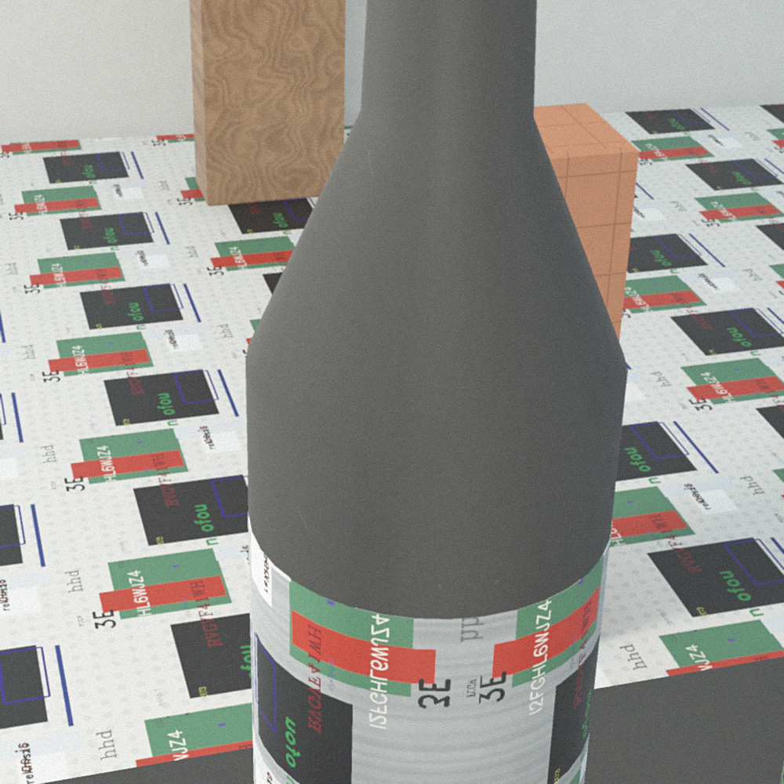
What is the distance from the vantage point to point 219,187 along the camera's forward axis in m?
2.892

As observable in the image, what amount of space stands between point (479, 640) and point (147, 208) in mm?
2633

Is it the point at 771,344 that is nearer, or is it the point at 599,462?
the point at 599,462

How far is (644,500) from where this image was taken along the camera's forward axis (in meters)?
2.123

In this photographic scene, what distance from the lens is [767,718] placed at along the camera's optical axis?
52.3 centimetres

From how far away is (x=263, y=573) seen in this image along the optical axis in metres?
0.337

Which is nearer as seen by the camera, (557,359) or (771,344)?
(557,359)

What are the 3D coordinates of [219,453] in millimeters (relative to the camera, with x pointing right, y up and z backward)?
(-228, -81, -2196)

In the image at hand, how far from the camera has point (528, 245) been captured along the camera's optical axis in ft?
0.985

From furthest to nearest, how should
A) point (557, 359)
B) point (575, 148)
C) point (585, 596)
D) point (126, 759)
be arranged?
1. point (126, 759)
2. point (575, 148)
3. point (585, 596)
4. point (557, 359)

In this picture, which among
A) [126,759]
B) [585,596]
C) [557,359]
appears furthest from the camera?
[126,759]

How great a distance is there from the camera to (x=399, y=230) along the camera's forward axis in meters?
0.296

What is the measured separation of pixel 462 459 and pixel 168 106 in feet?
9.714

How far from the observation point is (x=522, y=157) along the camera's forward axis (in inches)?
11.79

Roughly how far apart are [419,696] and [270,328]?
0.078m

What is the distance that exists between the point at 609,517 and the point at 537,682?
36mm

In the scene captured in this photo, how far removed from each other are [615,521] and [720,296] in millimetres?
690

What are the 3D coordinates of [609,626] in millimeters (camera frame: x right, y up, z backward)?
(247, -267, -1892)

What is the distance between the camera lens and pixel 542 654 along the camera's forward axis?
33.0 cm

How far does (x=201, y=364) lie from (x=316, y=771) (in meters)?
2.080

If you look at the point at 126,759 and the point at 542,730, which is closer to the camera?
the point at 542,730

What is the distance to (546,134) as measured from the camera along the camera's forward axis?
5.219ft

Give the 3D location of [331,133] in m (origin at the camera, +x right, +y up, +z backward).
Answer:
(-0.106, 0.449, -2.901)
